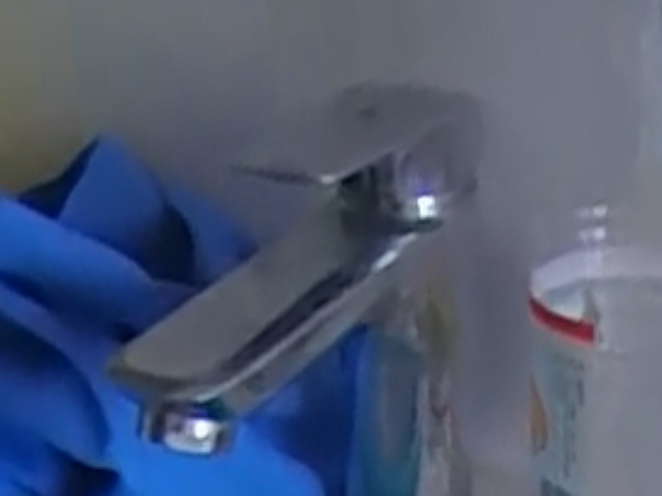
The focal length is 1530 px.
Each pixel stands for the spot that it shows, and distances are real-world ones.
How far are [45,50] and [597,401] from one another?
0.297 metres

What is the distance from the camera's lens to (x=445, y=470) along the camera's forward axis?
51.5cm

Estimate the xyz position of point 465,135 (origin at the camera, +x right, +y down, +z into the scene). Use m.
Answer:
(0.040, -0.034, 0.456)

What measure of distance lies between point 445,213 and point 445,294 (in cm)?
2.4

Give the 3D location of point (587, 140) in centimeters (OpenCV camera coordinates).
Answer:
(7.7, -3.2, 45.4)

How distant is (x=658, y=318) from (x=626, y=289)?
0.050ft

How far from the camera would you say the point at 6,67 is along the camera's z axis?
26.61 inches

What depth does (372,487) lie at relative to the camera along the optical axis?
51.1 cm

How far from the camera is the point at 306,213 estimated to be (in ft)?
1.495

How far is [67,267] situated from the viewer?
17.82 inches

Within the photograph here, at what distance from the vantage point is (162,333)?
380 millimetres

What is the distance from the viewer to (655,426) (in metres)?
0.483

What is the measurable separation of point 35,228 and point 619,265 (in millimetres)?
173

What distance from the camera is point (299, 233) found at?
0.435 meters

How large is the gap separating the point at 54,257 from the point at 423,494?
0.154 meters

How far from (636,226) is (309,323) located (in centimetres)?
11.3

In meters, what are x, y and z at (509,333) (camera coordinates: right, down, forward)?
(0.056, 0.027, 0.478)

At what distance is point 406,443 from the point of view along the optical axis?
0.505 meters
